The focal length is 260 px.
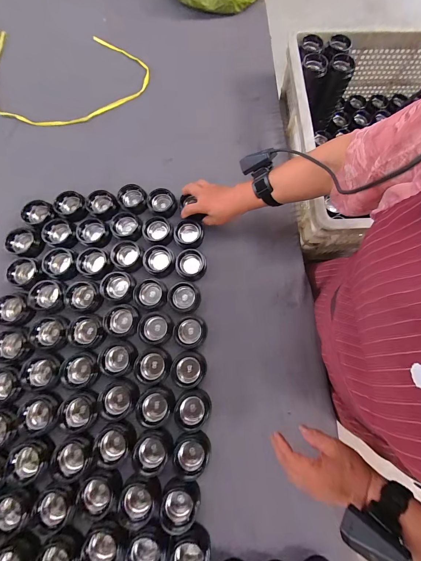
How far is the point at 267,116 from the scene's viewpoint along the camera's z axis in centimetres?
66.7

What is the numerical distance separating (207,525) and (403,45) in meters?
1.199

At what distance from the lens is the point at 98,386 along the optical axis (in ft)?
1.908

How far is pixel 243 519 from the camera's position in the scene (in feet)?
1.849

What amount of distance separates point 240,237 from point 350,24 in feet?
8.165

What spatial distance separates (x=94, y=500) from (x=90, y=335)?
0.889 ft

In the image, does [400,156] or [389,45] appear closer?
[400,156]

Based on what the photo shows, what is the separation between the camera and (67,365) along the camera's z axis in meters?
0.569

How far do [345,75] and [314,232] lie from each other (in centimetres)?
41.3

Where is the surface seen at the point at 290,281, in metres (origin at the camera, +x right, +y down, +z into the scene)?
(0.187, -0.010, 0.584)

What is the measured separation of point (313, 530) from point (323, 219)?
570mm

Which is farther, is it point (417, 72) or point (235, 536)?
point (417, 72)

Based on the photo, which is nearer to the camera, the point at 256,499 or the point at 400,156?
the point at 400,156

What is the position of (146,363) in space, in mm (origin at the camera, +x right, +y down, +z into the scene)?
(-119, 150, 572)

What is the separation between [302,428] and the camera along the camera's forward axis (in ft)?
1.418

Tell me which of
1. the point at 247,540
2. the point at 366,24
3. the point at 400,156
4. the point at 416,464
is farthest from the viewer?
the point at 366,24

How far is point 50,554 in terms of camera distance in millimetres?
535

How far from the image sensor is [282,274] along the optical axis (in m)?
0.593

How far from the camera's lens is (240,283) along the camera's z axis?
0.603m

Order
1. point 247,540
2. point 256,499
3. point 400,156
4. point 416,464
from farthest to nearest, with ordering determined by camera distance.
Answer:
point 256,499 → point 247,540 → point 400,156 → point 416,464

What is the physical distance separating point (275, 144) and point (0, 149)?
721mm

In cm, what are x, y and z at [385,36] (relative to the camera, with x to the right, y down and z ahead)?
(46.4, -65.0, 54.7)

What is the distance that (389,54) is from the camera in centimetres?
60.0
